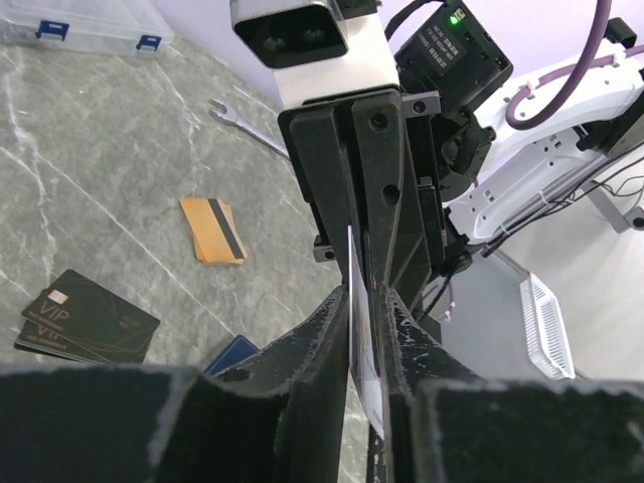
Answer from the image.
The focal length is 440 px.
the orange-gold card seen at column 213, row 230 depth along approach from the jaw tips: 23.9 cm
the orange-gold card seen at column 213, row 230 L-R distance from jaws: 18.8 cm to the left
